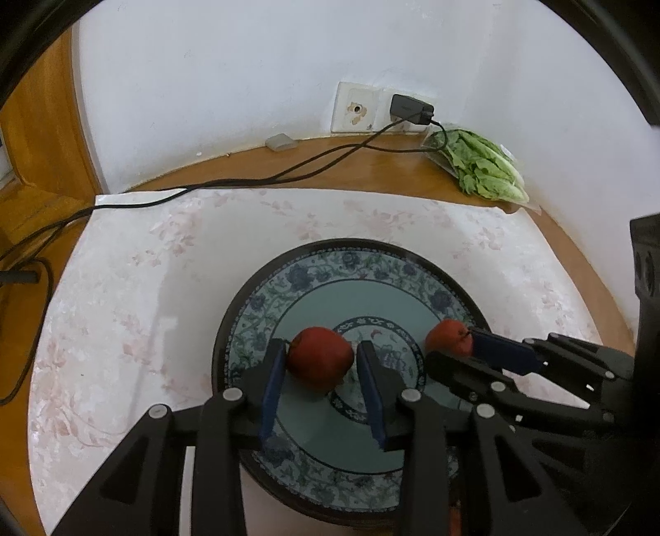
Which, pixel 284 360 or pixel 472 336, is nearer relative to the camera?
pixel 284 360

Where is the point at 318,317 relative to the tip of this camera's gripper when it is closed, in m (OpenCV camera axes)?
(0.000, -0.013, 0.020)

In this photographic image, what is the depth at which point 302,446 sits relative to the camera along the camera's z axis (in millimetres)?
104

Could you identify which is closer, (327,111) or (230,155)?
(230,155)

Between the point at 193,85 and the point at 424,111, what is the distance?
33.6 cm

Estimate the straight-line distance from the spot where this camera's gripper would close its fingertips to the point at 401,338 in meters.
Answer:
0.06

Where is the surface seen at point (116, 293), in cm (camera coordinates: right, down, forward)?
(-14.5, 0.8, 13.9)

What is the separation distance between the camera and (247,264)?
0.18 meters

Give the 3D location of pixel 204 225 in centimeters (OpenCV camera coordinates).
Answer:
(-9.6, -4.7, 19.4)

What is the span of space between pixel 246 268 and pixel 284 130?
240 mm

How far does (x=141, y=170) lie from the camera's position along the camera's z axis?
220mm

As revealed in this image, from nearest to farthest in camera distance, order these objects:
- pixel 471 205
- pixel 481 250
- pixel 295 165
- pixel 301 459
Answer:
pixel 301 459 → pixel 481 250 → pixel 295 165 → pixel 471 205

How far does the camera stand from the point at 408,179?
11.80 inches

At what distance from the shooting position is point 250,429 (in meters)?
0.07

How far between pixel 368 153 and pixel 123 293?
341 millimetres

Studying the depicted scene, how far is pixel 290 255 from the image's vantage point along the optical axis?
15.8 centimetres

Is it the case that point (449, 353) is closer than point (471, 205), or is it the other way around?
point (449, 353)

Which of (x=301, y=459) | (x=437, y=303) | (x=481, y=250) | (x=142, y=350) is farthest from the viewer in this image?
(x=481, y=250)

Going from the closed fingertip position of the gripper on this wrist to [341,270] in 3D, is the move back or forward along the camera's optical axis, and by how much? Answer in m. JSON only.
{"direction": "forward", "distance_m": 0.041}

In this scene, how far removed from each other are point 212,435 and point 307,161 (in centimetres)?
28.2

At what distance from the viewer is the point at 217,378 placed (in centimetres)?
10.5

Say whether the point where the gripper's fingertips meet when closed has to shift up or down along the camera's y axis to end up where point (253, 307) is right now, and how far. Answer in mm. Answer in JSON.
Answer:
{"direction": "up", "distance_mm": 20}

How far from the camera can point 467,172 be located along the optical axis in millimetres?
322

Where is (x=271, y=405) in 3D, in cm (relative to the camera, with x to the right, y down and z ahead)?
(-1.7, 4.4, 8.1)

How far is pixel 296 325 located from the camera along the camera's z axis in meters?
0.14

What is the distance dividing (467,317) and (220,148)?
321mm

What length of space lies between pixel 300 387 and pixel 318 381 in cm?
1.9
